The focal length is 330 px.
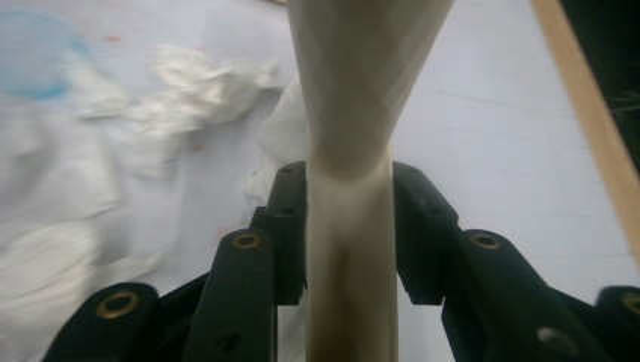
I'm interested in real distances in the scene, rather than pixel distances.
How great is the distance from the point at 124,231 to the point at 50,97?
0.235ft

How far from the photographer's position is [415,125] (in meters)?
0.217

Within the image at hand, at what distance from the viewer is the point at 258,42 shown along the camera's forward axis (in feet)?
0.650

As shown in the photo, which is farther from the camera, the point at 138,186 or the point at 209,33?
the point at 209,33

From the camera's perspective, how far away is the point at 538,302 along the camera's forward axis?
5.4cm

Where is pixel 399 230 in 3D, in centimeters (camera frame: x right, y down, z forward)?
(2.2, 1.4, 9.1)

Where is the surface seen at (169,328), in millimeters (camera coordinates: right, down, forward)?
(-29, 29, 63)

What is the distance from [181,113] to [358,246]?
0.122 metres

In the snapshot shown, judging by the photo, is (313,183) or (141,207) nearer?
(313,183)

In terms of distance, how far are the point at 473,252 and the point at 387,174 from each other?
0.035 meters

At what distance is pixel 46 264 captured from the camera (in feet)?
0.405

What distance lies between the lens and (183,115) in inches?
6.48

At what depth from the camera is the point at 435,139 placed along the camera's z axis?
218 mm

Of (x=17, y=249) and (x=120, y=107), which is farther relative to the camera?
(x=120, y=107)

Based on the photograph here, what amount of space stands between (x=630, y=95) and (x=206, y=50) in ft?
5.652

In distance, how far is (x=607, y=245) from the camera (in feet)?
0.781

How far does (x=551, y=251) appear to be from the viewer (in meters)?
0.217
